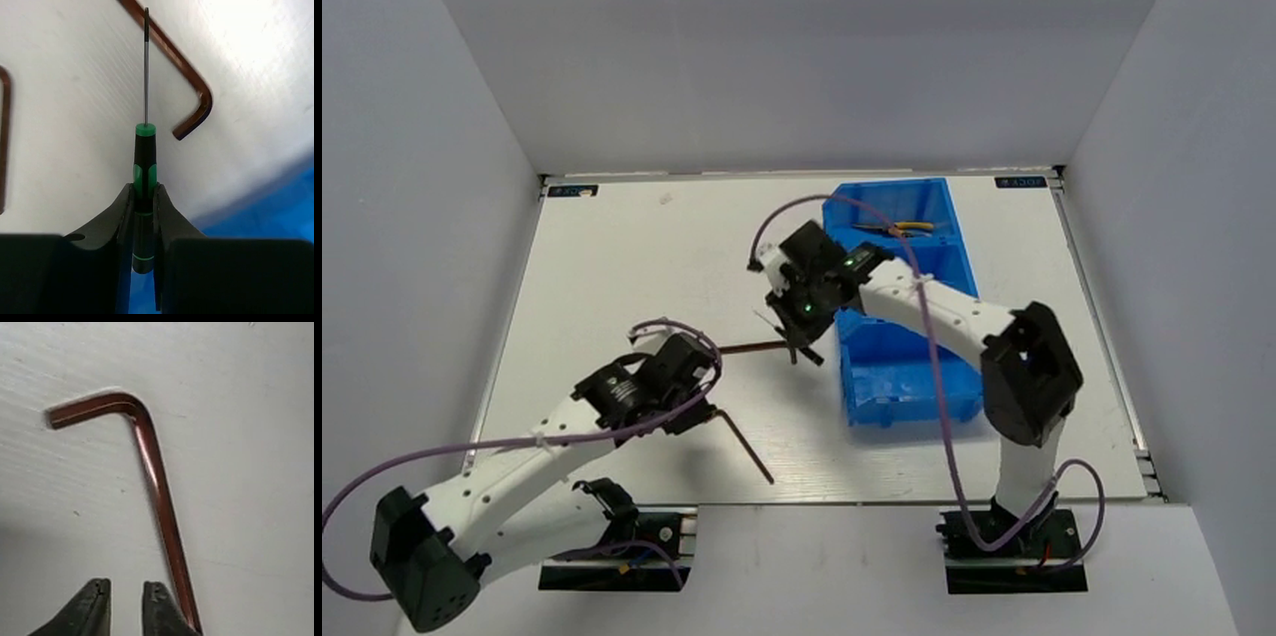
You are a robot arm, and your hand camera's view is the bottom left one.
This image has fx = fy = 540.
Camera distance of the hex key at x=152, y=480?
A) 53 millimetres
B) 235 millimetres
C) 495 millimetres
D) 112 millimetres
B) 235 millimetres

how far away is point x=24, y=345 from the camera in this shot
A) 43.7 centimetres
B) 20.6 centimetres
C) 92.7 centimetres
B) 20.6 centimetres

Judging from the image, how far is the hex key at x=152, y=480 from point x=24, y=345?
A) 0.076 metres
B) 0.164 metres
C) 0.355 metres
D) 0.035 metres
A) 0.076 metres

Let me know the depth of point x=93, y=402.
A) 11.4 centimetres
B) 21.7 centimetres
B) 21.7 centimetres

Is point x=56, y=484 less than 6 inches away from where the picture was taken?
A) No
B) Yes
A) No

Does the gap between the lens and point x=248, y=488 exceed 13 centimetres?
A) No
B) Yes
B) Yes

